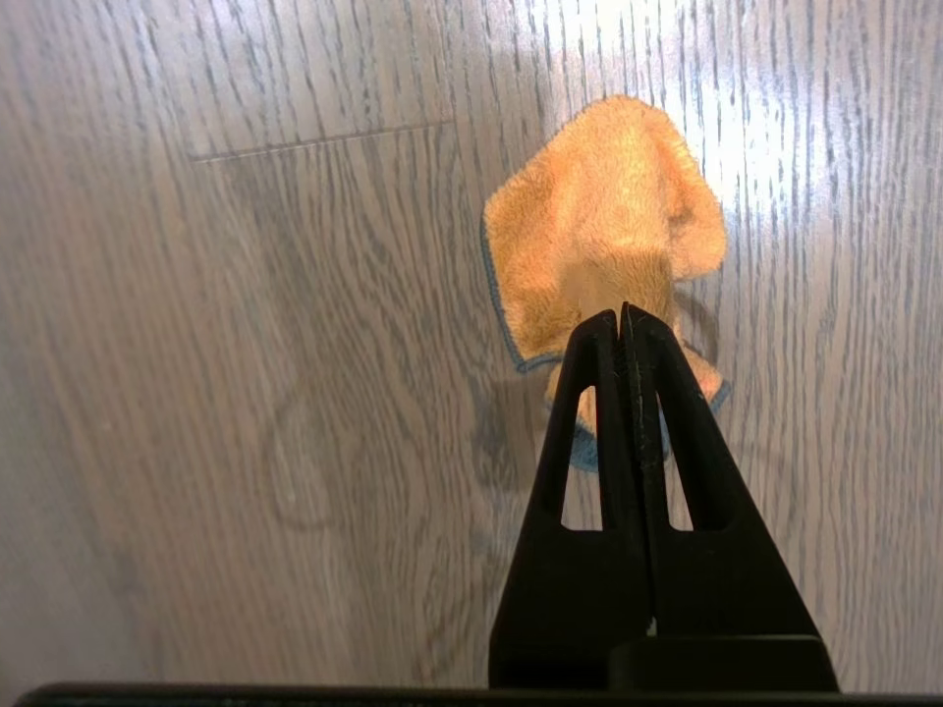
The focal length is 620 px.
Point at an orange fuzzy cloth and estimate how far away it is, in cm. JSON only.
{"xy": [603, 219], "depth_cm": 25.5}
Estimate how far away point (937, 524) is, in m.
0.337
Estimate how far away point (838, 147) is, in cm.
27.8
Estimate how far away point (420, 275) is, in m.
0.298
